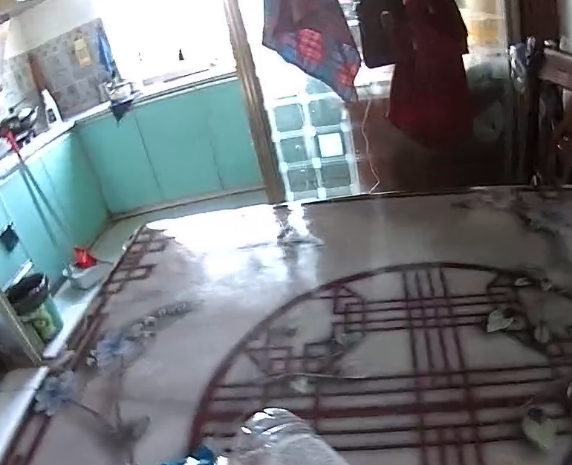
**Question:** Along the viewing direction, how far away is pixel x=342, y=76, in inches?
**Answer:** 42.4 in or so.

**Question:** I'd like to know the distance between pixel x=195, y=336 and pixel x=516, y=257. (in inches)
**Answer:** About 15.5 in, straight-line.

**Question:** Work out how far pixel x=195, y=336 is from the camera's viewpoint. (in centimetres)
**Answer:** I'd say 49.9 cm.

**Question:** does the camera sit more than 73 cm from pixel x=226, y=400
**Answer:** No.

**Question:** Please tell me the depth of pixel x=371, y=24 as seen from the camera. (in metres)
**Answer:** 0.994 m, roughly.

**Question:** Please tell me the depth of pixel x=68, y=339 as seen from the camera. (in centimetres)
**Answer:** Close to 55.3 cm.

